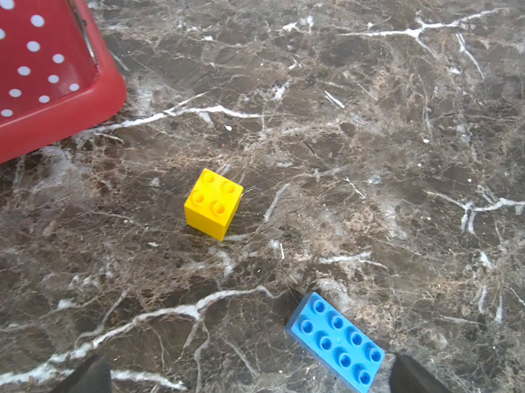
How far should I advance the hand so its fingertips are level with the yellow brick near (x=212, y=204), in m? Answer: 0.115
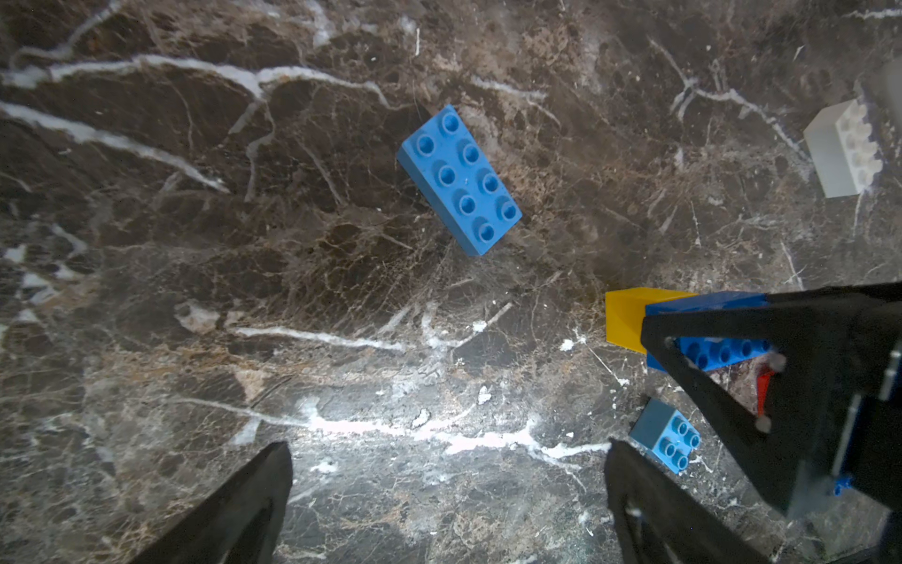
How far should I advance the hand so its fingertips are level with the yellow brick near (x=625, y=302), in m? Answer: 0.107
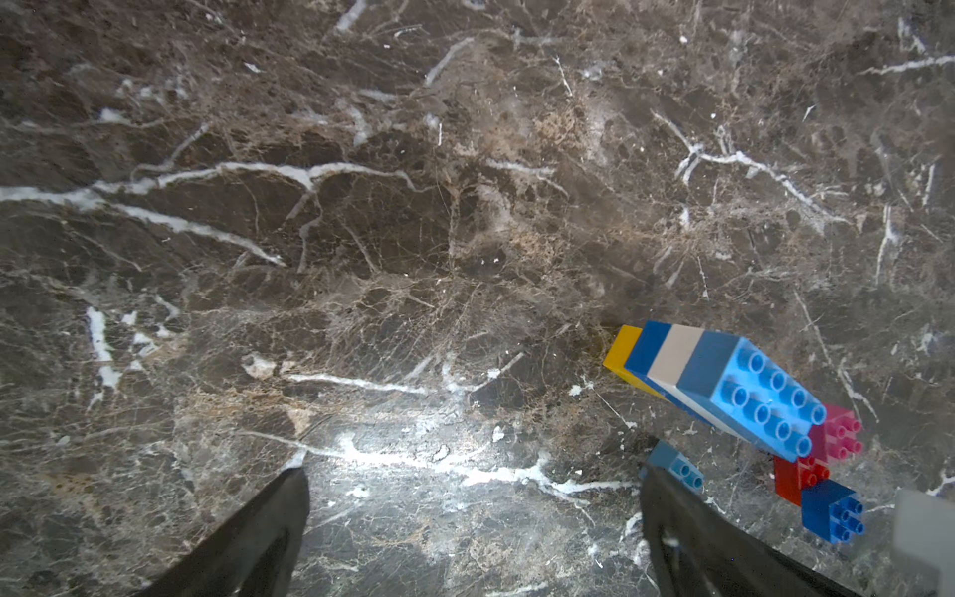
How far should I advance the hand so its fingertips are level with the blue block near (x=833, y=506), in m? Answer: 0.102
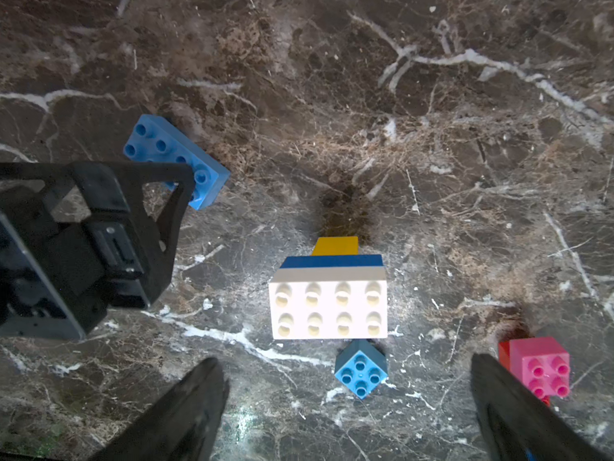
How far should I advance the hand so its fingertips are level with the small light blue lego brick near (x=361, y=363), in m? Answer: 0.086
